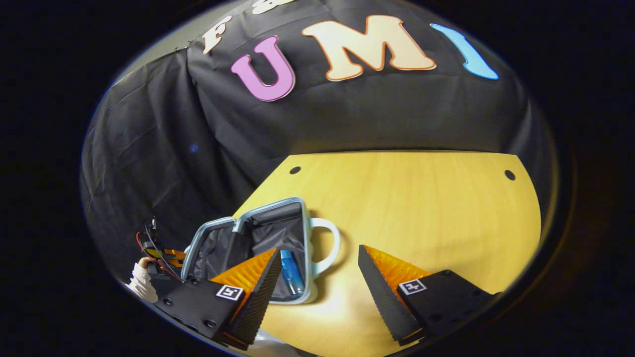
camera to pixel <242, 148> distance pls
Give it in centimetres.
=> 79.2 cm
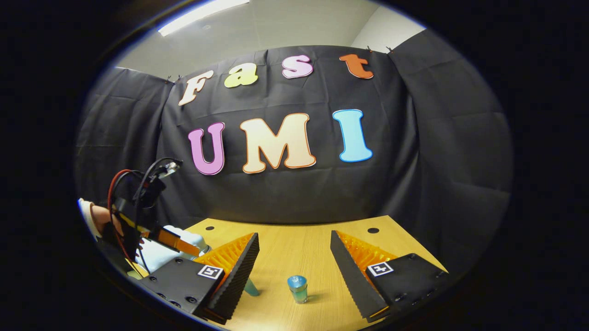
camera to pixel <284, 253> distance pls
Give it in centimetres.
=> 48.5 cm
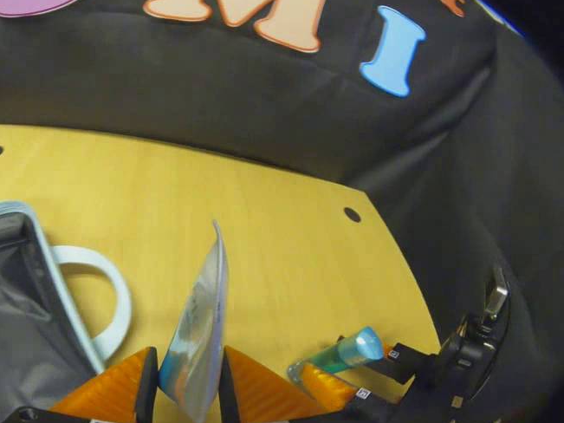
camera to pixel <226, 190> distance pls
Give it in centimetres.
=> 52.8 cm
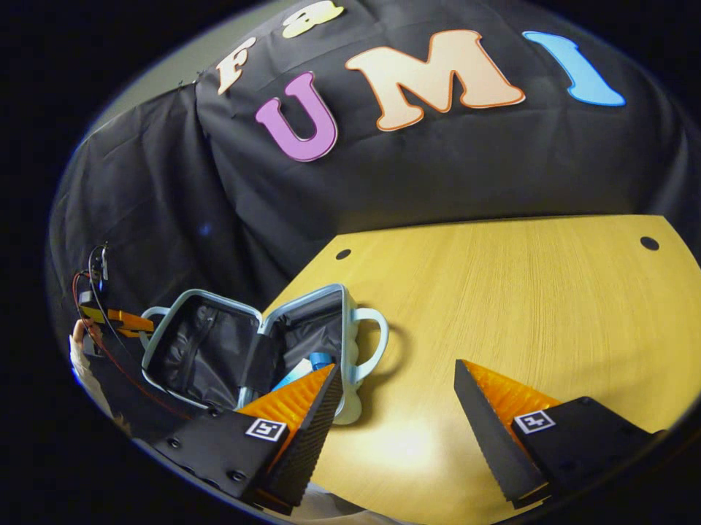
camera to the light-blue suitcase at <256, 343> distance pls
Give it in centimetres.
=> 41.2 cm
